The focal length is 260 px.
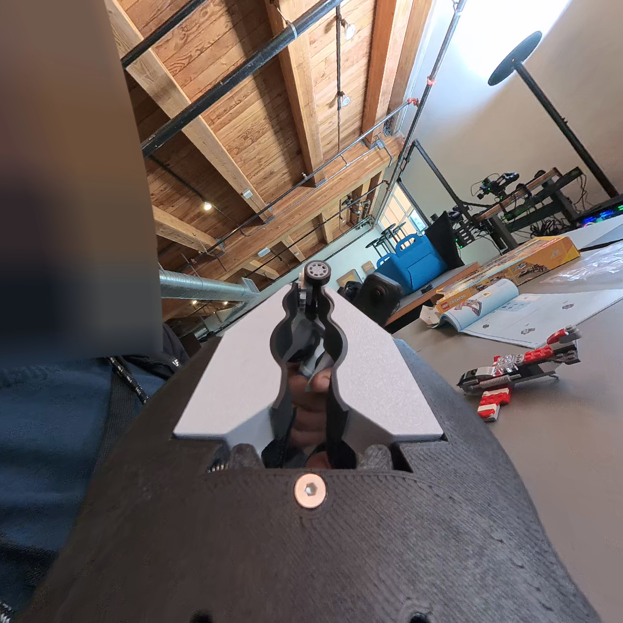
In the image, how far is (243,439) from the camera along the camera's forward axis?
6.5cm

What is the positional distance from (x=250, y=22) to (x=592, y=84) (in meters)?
2.911

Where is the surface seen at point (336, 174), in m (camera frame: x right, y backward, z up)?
(0.476, -4.950, 2.590)

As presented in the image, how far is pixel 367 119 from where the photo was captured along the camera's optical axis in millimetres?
4375

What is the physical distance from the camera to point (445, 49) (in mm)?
2828

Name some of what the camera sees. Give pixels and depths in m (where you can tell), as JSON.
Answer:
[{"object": "small wheel assembly", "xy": [316, 271], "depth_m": 0.139}, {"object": "yellow lego box", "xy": [512, 269], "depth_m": 0.547}, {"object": "grey table", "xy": [556, 455], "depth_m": 0.179}, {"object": "open instruction booklet", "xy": [532, 313], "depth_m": 0.391}, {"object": "clear plastic bag", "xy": [596, 266]}]

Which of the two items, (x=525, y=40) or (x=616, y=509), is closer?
(x=616, y=509)

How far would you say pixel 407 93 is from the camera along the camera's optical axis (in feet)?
12.883

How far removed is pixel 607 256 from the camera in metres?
0.416

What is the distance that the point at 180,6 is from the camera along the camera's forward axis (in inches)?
76.67

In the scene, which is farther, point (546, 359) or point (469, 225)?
point (469, 225)

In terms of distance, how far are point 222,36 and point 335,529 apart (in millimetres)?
3361

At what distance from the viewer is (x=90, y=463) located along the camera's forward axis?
18.2cm

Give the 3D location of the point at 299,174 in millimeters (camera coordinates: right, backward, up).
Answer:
(-233, -4879, 2553)

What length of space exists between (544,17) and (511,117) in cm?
80.3

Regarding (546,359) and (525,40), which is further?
(525,40)

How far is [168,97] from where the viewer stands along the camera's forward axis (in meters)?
2.145

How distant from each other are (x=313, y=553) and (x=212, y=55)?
3404mm
